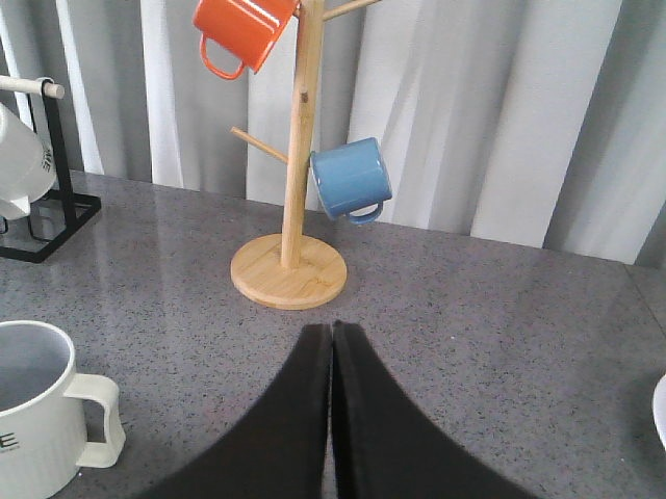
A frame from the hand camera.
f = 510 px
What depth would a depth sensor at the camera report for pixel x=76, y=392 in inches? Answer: 13 inches.
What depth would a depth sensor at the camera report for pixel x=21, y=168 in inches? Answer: 20 inches.
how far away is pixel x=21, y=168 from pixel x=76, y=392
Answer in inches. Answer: 11 inches.
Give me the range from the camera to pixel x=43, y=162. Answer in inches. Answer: 21 inches.
